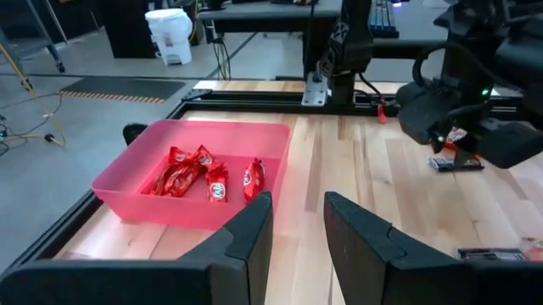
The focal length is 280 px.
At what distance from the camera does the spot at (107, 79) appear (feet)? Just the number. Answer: 10.9
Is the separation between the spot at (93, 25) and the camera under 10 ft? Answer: no
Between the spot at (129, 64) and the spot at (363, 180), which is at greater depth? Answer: spot at (129, 64)
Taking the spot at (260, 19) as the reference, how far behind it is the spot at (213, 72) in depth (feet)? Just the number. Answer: 8.0
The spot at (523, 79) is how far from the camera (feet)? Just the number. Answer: 0.8
